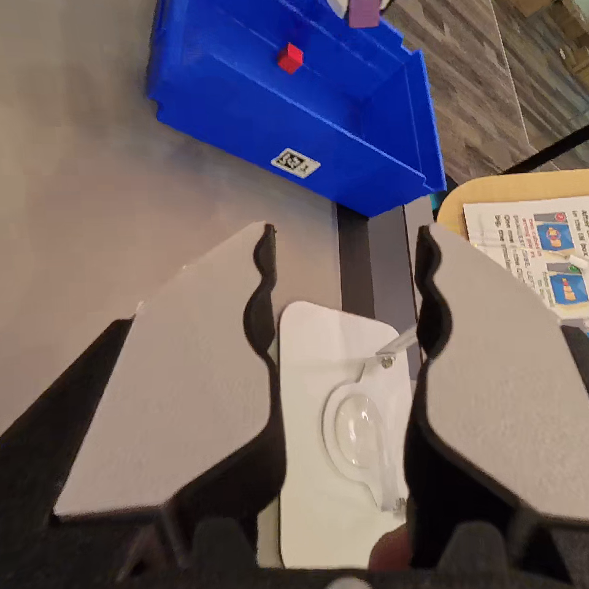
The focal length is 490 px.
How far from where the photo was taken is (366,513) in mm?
431

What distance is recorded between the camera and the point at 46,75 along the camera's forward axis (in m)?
0.39

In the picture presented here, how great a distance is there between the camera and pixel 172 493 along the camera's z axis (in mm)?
67

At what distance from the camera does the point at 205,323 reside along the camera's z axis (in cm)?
9.3

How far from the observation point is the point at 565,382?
0.08 m

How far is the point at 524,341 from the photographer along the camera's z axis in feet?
0.28

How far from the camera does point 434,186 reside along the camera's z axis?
0.51m

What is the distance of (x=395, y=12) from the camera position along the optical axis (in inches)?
98.92

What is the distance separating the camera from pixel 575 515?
60 mm
